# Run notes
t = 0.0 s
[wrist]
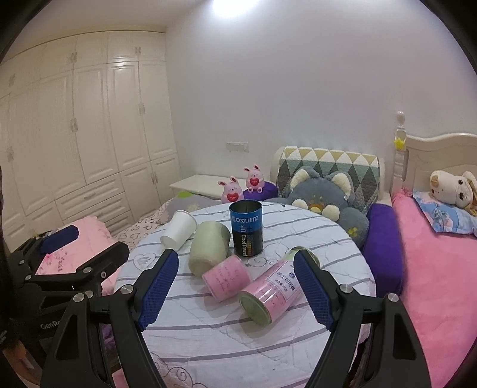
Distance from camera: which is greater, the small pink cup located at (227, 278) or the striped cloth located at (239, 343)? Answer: The small pink cup.
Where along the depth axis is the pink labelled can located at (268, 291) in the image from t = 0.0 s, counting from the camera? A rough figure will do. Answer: Roughly 22 cm.
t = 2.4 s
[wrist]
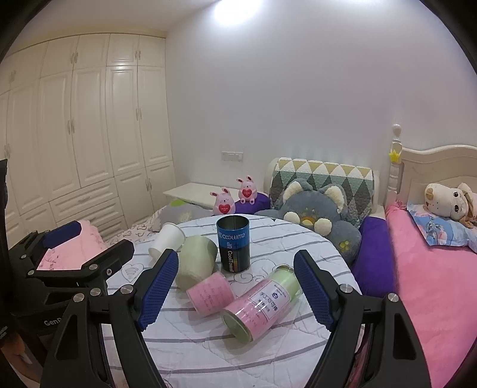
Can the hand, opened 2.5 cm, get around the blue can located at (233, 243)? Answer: Nope.
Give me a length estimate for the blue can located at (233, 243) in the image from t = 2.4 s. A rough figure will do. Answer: Roughly 13 cm.
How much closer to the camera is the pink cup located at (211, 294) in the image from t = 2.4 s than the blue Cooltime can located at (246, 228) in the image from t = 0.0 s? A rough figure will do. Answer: 9 cm.
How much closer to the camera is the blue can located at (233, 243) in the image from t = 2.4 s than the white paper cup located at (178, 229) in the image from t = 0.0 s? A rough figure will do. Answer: 8 cm.
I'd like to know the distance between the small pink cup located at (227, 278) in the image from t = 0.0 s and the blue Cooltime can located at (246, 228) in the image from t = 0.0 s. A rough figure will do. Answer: Roughly 11 cm.
